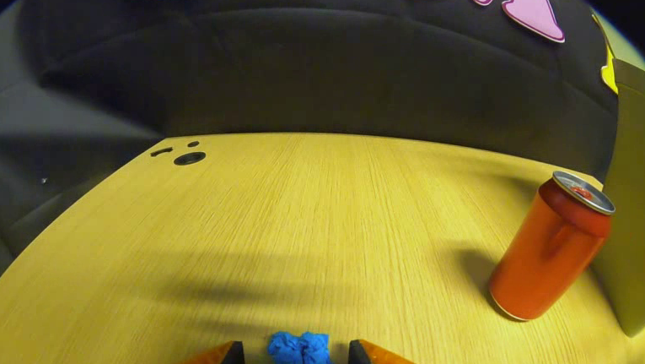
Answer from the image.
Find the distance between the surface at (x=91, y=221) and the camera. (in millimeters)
236mm

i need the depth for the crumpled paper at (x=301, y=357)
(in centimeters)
11cm

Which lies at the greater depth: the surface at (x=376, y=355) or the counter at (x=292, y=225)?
The counter at (x=292, y=225)

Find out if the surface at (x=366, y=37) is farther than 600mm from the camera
No

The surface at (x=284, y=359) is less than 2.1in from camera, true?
No

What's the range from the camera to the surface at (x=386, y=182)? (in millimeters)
330mm

